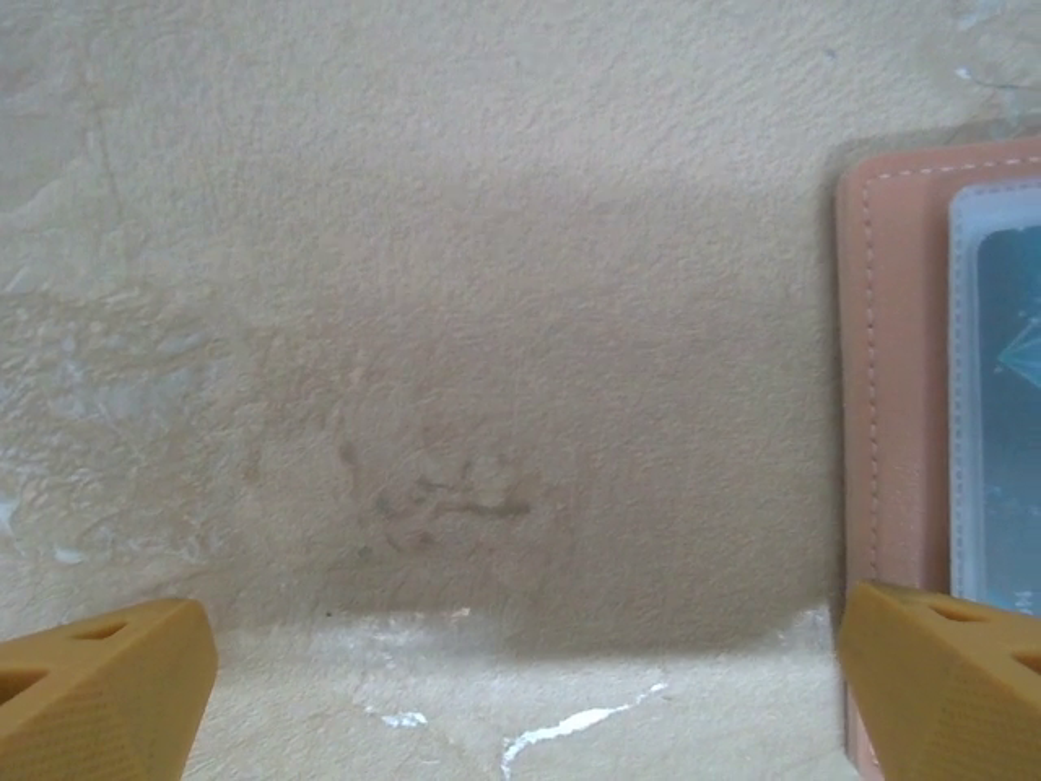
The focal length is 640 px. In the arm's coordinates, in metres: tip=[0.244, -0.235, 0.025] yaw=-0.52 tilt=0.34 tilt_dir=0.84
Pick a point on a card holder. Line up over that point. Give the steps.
Card holder: pixel (895, 199)
Where the gripper would land: (514, 586)
Gap right in the picture ≈ 0.058 m
Gap up in the picture ≈ 0.062 m
Picture right, in the arm's axes = (cos(yaw), sin(yaw)) = (cos(-0.52), sin(-0.52)) = (0.868, -0.497)
Picture up, in the arm's axes = (-sin(yaw), cos(yaw)) = (0.497, 0.868)
Move = gap right × picture right + gap up × picture up = 0.058 × (0.868, -0.497) + 0.062 × (0.497, 0.868) = (0.081, 0.025) m
New position = tip + move = (0.244, -0.235) + (0.081, 0.025) = (0.325, -0.210) m
Length of the move = √(0.081² + 0.025²) = 0.085 m
Lined up before the move (within 0.02 m)? 0.085 ≥ 0.02, so no
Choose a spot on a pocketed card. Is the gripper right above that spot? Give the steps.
Pocketed card: pixel (996, 218)
Where the gripper would land: (514, 586)
Gap right in the picture ≈ 0.068 m
Gap up in the picture ≈ 0.058 m
Picture right, in the arm's axes = (cos(yaw), sin(yaw)) = (cos(-0.52), sin(-0.52)) = (0.868, -0.497)
Picture up, in the arm's axes = (-sin(yaw), cos(yaw)) = (0.497, 0.868)
Move = gap right × picture right + gap up × picture up = 0.068 × (0.868, -0.497) + 0.058 × (0.497, 0.868) = (0.088, 0.017) m
New position = tip + move = (0.244, -0.235) + (0.088, 0.017) = (0.332, -0.218) m
Length of the move = √(0.088² + 0.017²) = 0.090 m
Lined up (within 0.02 m)? 0.090 ≥ 0.02, so no
